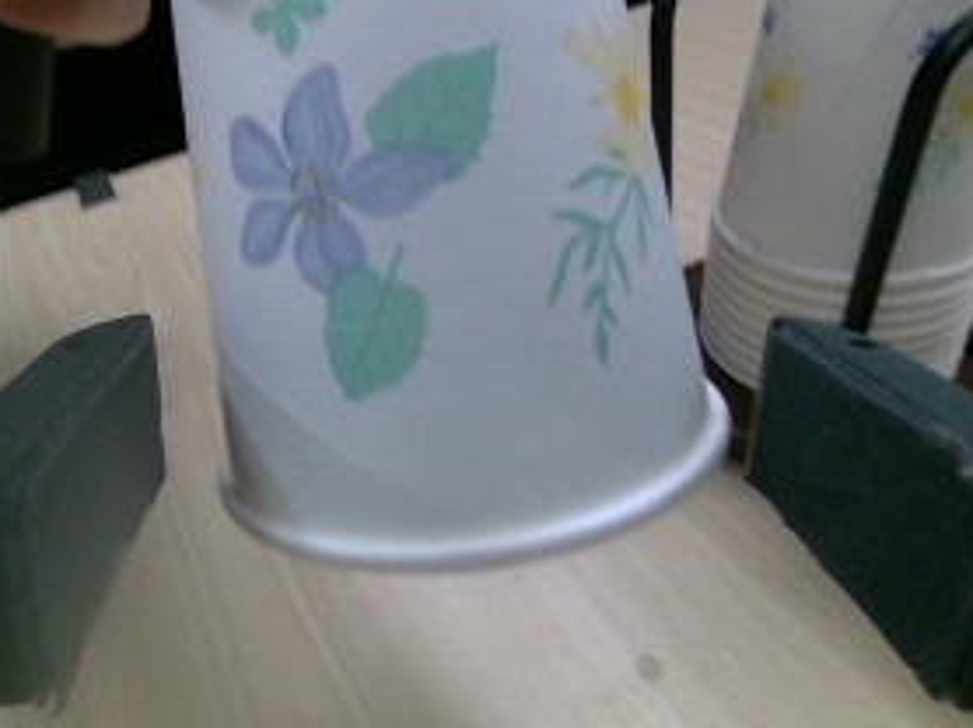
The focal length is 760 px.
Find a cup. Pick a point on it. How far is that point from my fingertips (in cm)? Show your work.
Where the fingertips would meet: pixel (447, 351), depth ≈ 11.2 cm
Cup: pixel (474, 407), depth ≈ 8.2 cm
Ahead = object depth - fingertip depth = 8.2 - 11.2 = -3.0 cm
Right of the fingertips ≈ 0.1 cm
Down from the fingertips ≈ 0.4 cm
Straight-line distance = sqrt(ahead^2 + right^2 + down^2) = sqrt((-3.0)^2 + 0.1^2 + 0.4^2) = 3.0 cm
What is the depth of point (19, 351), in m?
0.336
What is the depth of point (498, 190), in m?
0.079
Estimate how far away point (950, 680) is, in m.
0.068
